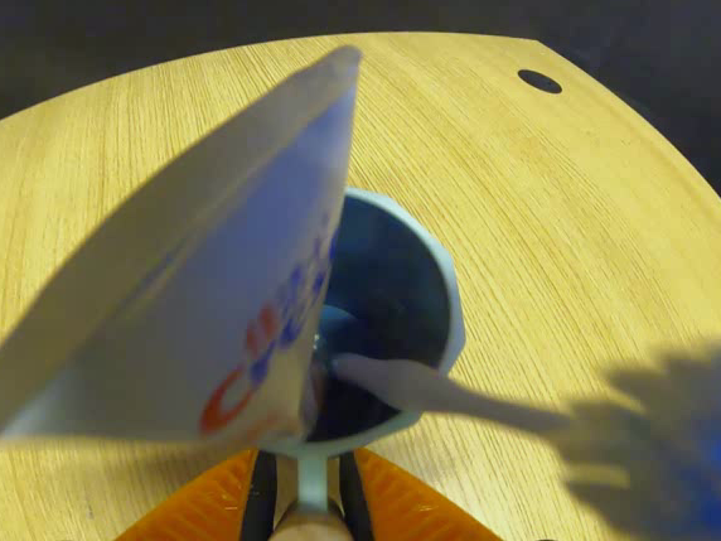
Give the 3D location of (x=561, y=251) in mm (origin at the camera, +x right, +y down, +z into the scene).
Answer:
(151, -18, 276)

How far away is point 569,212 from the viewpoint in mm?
296

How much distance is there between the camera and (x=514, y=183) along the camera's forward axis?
0.300 m

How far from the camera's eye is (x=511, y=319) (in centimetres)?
24.6

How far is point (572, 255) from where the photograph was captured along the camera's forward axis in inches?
10.90

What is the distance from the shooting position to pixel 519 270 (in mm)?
264

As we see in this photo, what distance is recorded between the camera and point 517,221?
28.2 cm

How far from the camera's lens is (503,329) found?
9.54 inches

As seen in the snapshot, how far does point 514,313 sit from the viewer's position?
0.816 feet

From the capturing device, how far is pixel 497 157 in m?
0.312
